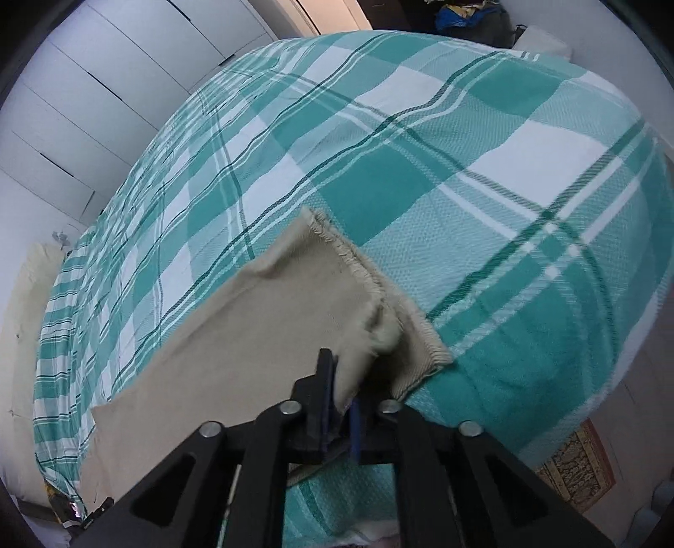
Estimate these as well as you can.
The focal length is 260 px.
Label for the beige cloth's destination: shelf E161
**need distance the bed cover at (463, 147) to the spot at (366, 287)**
121 millimeters.

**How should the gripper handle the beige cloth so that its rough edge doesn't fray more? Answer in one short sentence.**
Grip it gently by a thick fold and lift it slowly without pulling on loose threads.

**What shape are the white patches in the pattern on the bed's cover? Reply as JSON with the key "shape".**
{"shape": "rectangular"}

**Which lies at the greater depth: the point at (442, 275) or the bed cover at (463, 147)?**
The bed cover at (463, 147).

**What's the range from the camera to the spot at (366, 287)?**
138 millimeters.

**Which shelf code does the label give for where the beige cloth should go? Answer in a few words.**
Shelf E161

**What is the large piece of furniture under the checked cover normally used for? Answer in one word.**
Sleeping

